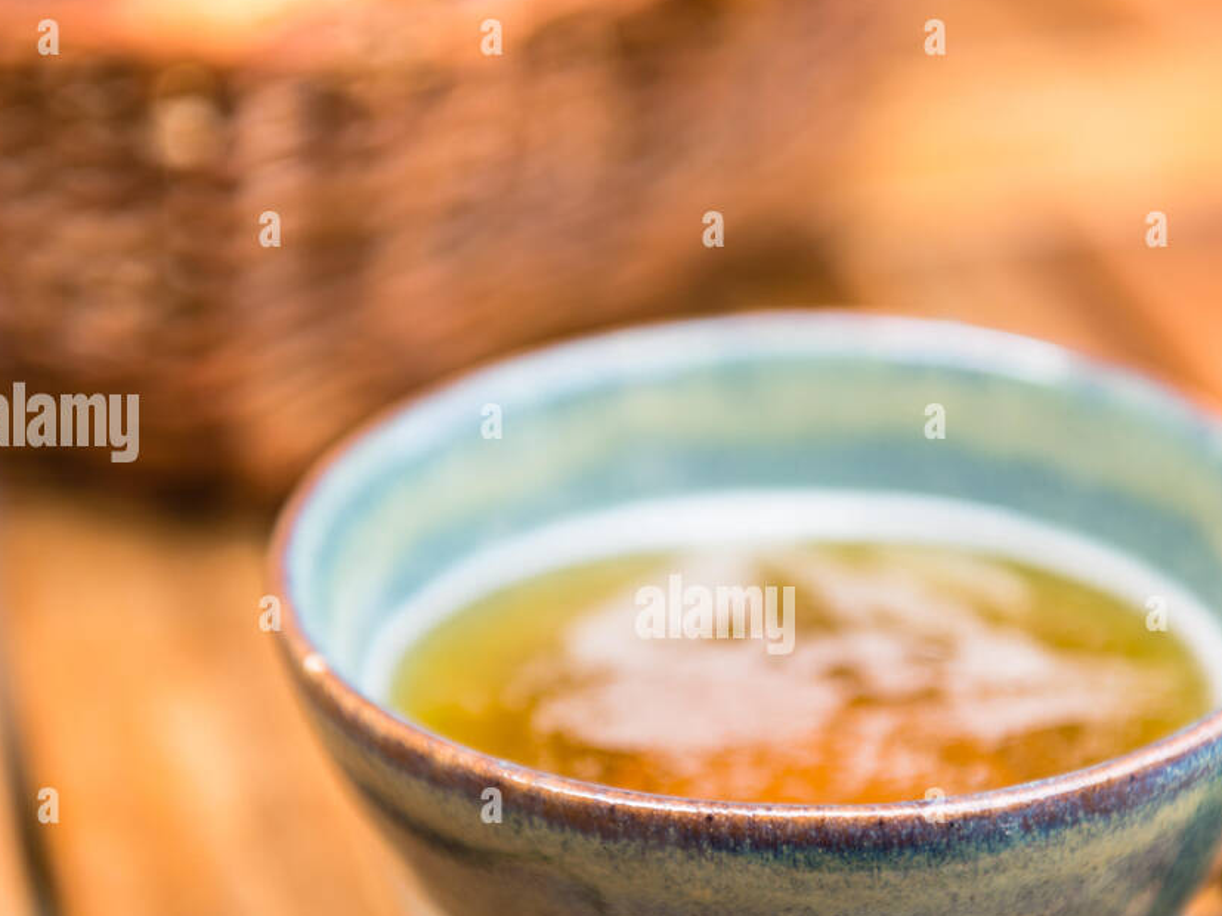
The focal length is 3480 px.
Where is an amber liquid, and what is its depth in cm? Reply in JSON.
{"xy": [800, 675], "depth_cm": 36.6}
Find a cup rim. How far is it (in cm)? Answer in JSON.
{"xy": [804, 816], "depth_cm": 30.6}
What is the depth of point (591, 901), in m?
0.317
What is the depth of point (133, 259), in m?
0.443
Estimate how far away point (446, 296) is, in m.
0.471
